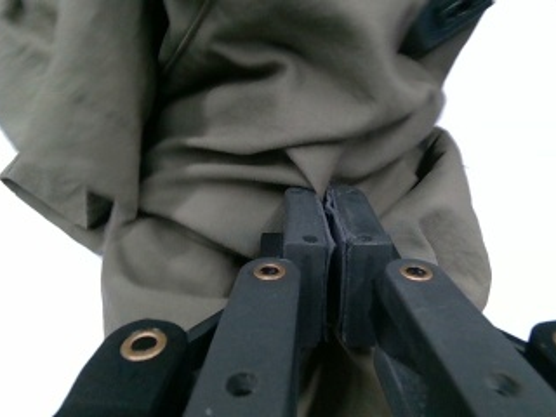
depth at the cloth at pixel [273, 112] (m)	0.09
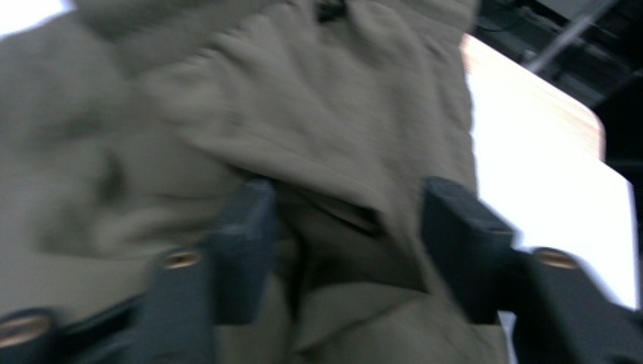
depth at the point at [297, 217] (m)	0.15
